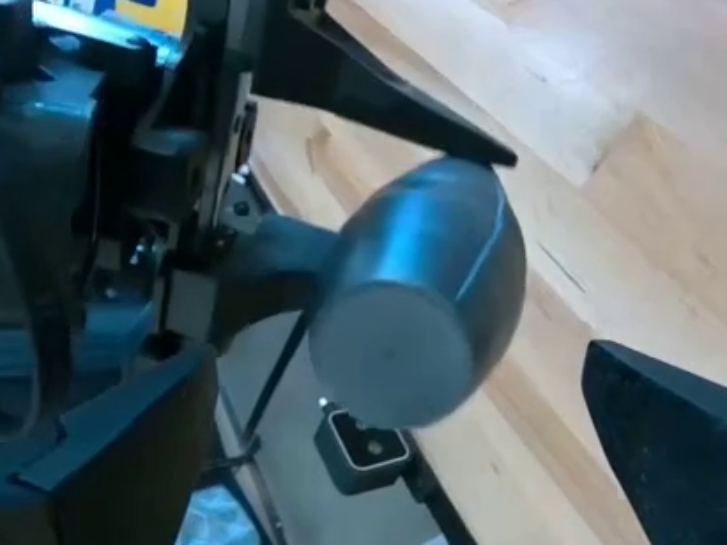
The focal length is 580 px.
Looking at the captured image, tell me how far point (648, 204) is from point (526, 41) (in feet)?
0.38

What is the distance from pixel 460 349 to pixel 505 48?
0.832 feet

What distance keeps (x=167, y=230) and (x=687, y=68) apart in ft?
0.73

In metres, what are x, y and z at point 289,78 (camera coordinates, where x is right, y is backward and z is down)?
(-0.018, -0.141, -0.047)

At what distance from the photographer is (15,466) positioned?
62mm

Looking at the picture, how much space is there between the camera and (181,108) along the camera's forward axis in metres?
0.15

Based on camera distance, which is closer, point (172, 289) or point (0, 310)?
point (0, 310)

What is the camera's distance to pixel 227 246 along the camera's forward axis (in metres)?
0.18

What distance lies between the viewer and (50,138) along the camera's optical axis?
10.3 cm

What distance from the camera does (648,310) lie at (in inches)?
10.02

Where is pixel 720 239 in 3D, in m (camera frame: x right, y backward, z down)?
(0.144, -0.231, -0.013)

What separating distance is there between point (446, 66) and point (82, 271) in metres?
0.28

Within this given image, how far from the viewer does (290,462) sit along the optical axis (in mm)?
2114

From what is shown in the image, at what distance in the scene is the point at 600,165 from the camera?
0.899ft

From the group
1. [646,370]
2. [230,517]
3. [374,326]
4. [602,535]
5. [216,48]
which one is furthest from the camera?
[230,517]

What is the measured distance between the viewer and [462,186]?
142mm

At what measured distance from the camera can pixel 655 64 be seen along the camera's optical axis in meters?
0.25

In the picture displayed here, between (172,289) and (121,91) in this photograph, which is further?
(172,289)

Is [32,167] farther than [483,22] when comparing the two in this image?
No

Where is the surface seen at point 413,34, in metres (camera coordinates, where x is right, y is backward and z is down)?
(0.033, -0.382, -0.158)

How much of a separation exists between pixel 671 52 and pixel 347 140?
0.785 ft

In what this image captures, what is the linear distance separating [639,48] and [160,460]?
0.27m

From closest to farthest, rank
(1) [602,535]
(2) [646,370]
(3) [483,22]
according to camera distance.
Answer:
(2) [646,370] < (1) [602,535] < (3) [483,22]
